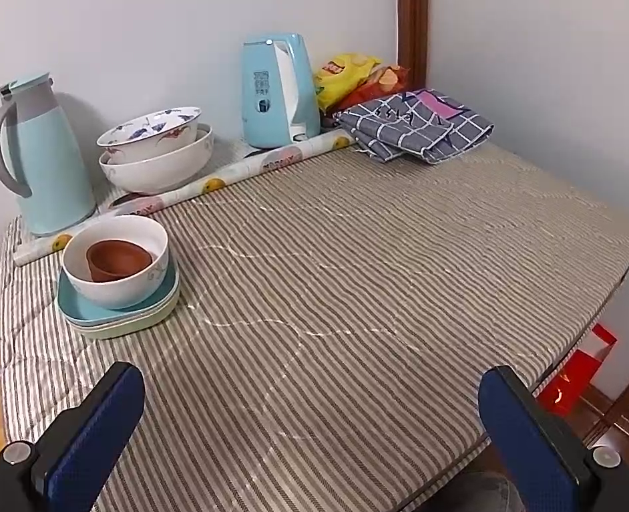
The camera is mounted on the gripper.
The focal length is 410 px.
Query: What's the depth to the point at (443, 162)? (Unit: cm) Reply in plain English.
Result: The z-distance from the camera to the point at (443, 162) is 68 centimetres.
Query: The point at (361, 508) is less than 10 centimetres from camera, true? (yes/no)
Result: No.
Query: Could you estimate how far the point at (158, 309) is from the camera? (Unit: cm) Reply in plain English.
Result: The point at (158, 309) appears at a camera distance of 40 centimetres.
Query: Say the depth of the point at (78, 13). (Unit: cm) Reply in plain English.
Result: The z-distance from the camera to the point at (78, 13) is 51 centimetres.
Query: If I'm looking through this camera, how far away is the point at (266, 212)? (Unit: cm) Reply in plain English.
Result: In camera coordinates, the point at (266, 212) has a depth of 57 centimetres.
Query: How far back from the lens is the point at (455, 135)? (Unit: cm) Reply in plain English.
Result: Looking through the camera, the point at (455, 135) is about 73 centimetres away.
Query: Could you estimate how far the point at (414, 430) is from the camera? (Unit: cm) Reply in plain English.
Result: Along the camera's viewing axis, the point at (414, 430) is 31 centimetres out.
